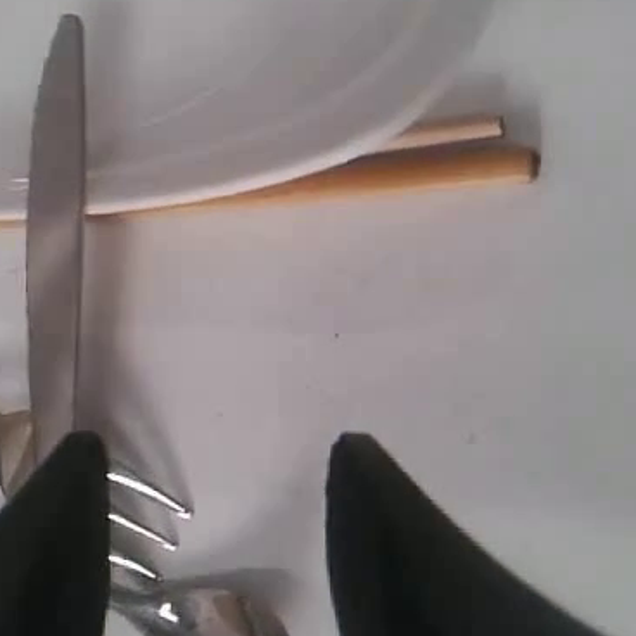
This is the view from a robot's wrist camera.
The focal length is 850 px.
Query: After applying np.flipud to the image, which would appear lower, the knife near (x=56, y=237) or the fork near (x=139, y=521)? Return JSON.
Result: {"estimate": "the knife"}
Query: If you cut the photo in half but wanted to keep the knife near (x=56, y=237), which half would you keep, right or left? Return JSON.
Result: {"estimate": "left"}
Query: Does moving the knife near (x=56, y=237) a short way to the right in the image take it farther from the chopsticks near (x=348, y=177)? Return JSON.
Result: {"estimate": "no"}
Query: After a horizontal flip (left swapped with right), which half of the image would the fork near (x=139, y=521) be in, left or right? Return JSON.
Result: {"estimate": "right"}
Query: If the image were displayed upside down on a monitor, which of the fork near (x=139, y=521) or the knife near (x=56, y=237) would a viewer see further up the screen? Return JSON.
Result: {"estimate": "the fork"}
